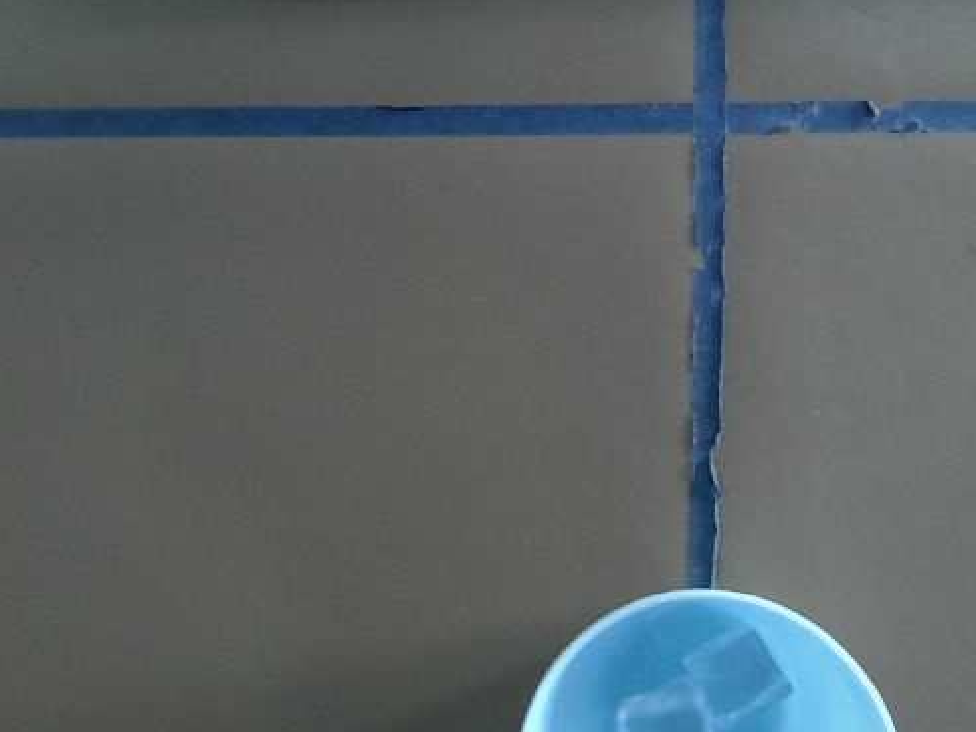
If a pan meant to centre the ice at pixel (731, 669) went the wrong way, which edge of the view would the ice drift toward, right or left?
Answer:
right
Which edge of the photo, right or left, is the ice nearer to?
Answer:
right
